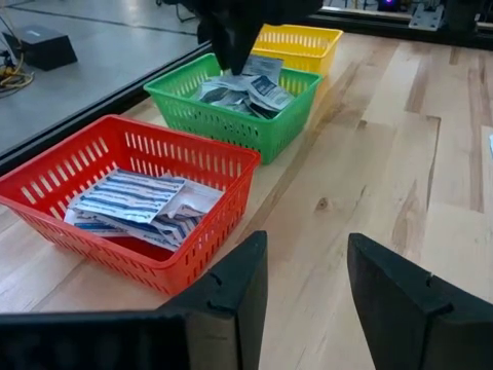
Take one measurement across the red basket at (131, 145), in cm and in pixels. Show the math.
Physical size ≈ 15.2 cm
Edge pixels: (47, 151), (230, 231)
Apparent size = sqrt((230 - 47)^2 + (231 - 151)^2) = 200 px
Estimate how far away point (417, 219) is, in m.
0.273
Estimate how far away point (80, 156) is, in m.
0.270
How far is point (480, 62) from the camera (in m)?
0.535
